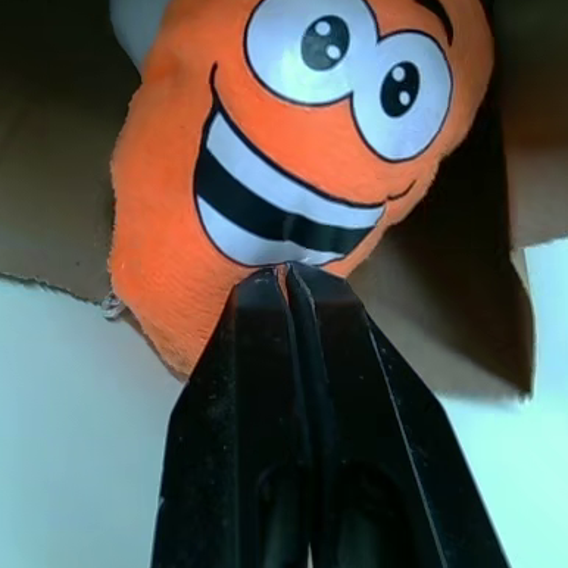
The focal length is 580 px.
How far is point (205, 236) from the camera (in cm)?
10.5
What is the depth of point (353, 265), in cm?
11.5
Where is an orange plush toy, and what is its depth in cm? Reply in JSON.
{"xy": [315, 74], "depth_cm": 10.0}
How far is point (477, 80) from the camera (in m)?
0.117
